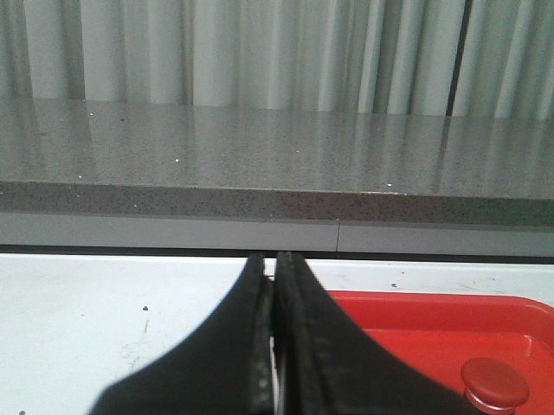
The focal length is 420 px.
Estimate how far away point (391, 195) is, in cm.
52.1
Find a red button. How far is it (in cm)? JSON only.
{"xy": [495, 384], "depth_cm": 25.5}
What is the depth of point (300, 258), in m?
0.116
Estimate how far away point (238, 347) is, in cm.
7.2
